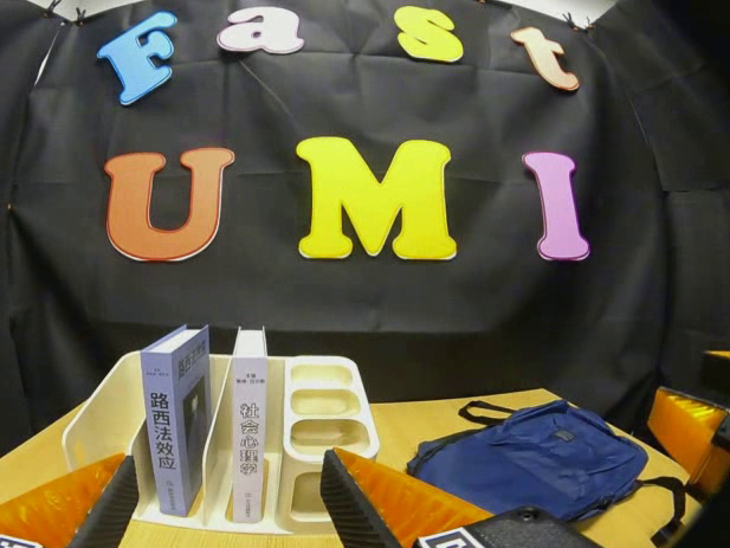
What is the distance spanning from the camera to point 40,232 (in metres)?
0.582

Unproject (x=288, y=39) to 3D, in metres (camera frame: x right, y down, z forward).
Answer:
(-0.131, -0.693, 0.788)

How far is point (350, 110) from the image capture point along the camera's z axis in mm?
788

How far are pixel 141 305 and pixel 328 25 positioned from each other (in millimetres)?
937

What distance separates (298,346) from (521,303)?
20.55 inches

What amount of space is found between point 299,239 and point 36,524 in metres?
0.728

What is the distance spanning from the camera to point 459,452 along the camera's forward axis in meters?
0.466

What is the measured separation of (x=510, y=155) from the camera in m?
0.831

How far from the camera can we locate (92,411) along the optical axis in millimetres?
305

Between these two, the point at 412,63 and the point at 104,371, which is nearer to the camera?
the point at 104,371

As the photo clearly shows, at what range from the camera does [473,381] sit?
81.9 cm

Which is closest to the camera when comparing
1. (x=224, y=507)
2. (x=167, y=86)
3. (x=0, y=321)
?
(x=224, y=507)

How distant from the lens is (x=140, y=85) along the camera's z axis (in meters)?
0.688

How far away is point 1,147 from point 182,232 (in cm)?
53.9

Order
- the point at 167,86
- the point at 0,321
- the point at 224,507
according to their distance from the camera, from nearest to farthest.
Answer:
the point at 224,507 < the point at 0,321 < the point at 167,86

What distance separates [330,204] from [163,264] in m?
0.376

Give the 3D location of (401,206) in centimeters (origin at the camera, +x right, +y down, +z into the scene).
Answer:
(8.4, -16.1, 79.2)

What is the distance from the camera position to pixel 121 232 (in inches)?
25.70

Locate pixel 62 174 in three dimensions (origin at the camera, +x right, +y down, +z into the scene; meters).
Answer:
(-0.648, -0.279, 0.608)

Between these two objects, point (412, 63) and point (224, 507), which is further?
point (412, 63)

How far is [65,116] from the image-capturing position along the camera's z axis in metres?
0.614

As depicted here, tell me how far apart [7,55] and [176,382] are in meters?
1.059
